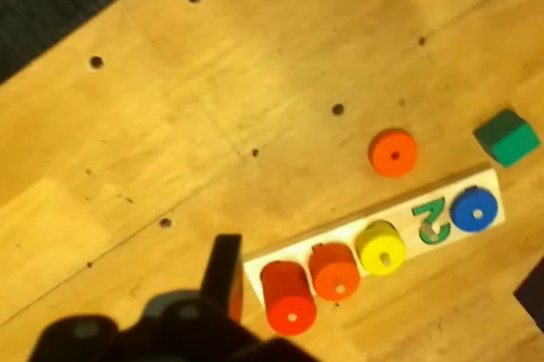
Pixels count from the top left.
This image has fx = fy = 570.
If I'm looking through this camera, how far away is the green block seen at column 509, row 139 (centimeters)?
42.4 centimeters.

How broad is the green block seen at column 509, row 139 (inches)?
I'd say 1.4 inches.

